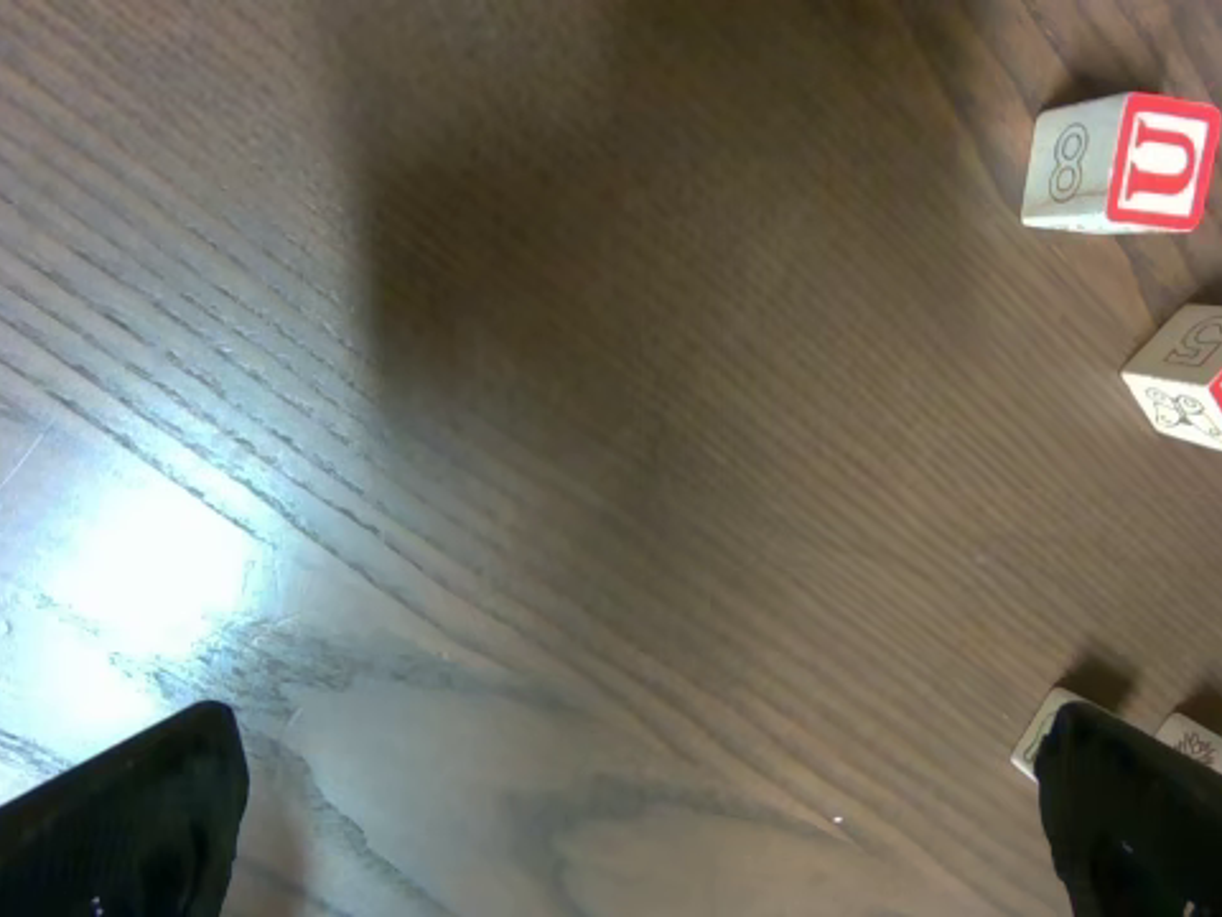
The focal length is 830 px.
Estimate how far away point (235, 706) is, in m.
0.20
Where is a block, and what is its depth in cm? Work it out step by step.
Position in the image: (1123, 149)
Opposite edges: (1115, 232), (1128, 92)
Apparent size = √((1128 − 1115)² + (232 − 92)²) = 141 px
Real size ≈ 3.3 cm
Distance = focal length × real size ÷ apparent size = 830 × 3.3 ÷ 141 = 19.4 cm
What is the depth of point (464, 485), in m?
0.21
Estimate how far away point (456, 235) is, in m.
0.19
